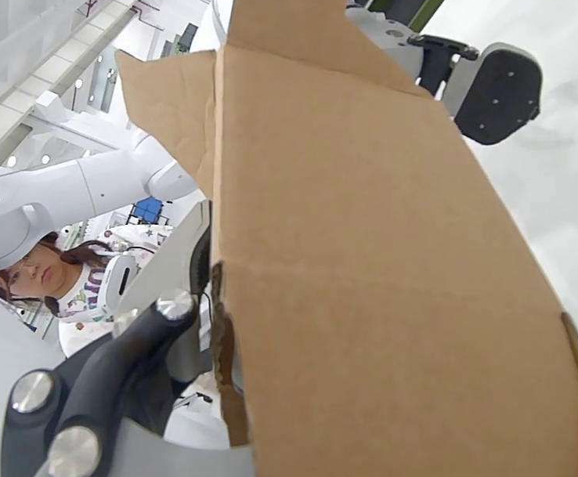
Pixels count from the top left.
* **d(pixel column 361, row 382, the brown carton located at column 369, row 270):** 2.1 centimetres
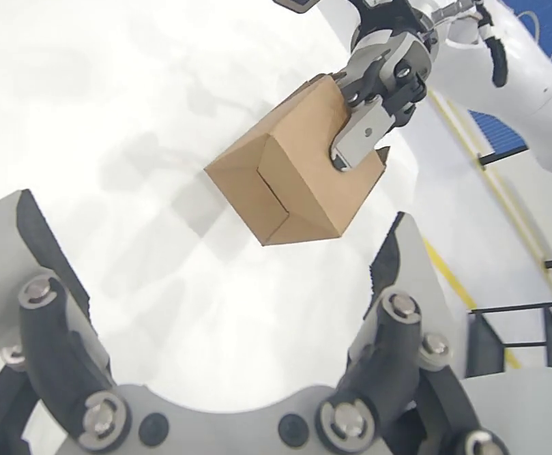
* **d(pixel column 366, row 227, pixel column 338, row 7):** 229.7 centimetres
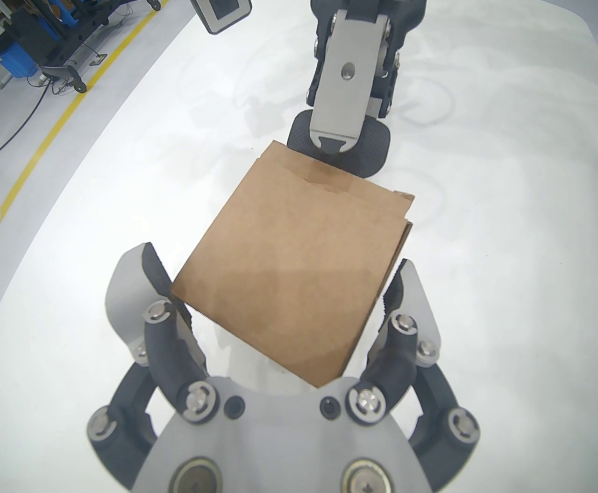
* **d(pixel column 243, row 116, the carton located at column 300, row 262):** 21.3 centimetres
